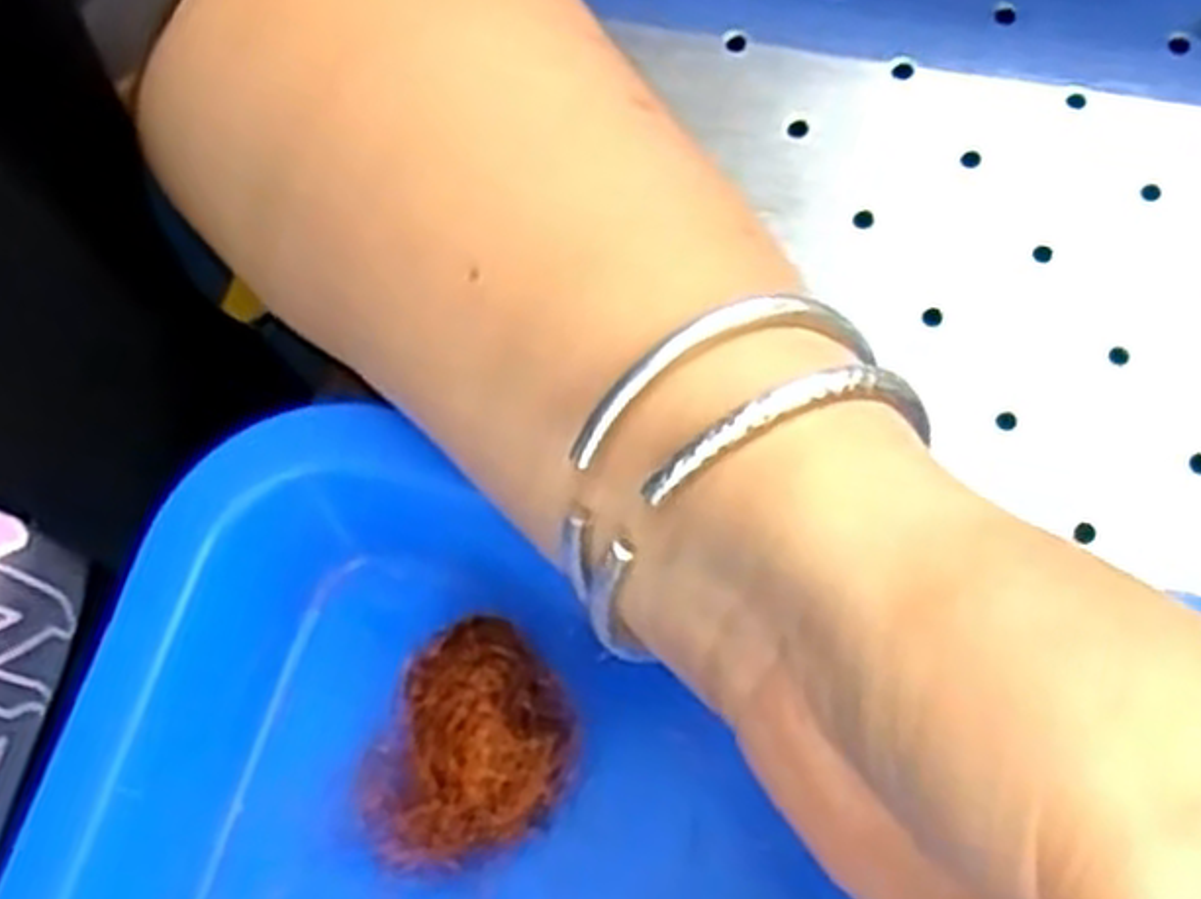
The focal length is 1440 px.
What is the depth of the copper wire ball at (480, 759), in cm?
26.7
